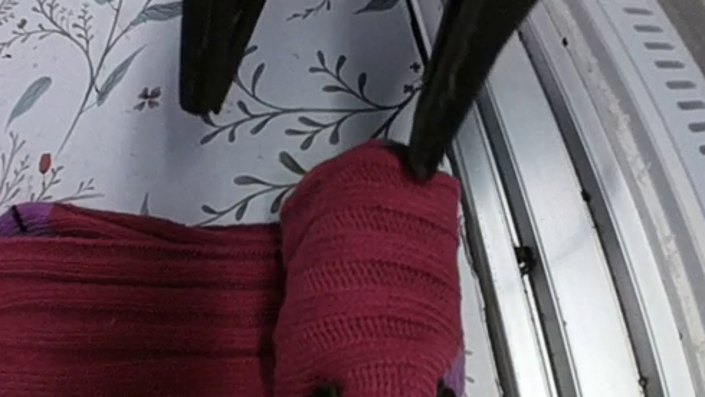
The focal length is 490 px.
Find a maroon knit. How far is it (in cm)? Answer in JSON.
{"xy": [369, 318], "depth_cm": 8.7}
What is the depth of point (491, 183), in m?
0.15
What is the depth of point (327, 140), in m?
0.16
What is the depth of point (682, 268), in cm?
14.0
